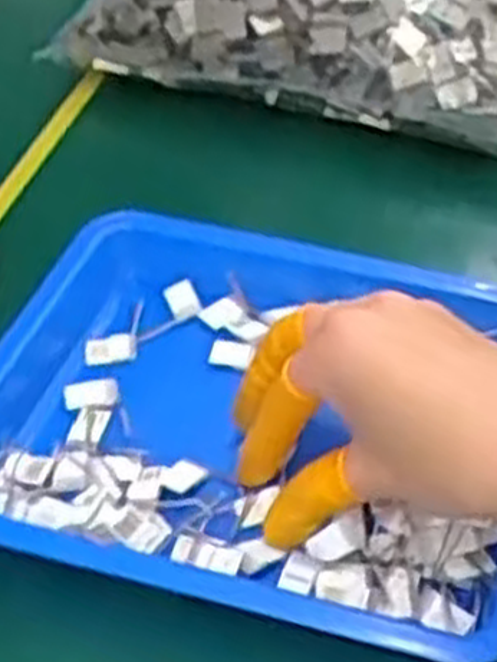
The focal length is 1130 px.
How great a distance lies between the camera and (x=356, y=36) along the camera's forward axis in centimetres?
54.3

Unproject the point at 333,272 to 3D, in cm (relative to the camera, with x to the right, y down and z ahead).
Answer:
(3.6, -2.5, 47.1)

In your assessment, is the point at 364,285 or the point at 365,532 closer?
the point at 365,532

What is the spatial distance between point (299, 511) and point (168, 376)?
102 millimetres

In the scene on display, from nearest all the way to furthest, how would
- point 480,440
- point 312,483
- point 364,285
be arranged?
1. point 480,440
2. point 312,483
3. point 364,285

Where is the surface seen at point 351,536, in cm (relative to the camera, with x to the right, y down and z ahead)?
(3.5, 7.1, 38.5)

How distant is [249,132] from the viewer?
0.599 m

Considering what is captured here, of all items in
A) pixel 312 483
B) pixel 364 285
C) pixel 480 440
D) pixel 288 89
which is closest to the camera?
pixel 480 440

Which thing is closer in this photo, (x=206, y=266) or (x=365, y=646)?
(x=365, y=646)

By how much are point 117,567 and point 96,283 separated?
6.32 inches

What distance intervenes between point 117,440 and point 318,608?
0.378 ft

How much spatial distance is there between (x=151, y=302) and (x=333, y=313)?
15.6 cm

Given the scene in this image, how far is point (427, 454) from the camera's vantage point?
33.6 centimetres

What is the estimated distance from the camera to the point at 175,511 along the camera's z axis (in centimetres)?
40.6

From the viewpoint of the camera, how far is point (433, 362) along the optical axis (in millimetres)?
342

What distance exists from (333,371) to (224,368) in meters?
0.118

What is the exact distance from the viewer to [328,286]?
0.475 m

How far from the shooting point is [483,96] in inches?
20.89

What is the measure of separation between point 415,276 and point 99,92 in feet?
0.776

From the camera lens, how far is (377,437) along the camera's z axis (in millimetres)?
350

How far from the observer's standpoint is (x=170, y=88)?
0.605 meters

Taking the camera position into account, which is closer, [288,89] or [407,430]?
[407,430]

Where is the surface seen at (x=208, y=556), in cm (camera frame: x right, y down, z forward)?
(-1.3, 7.7, 39.0)
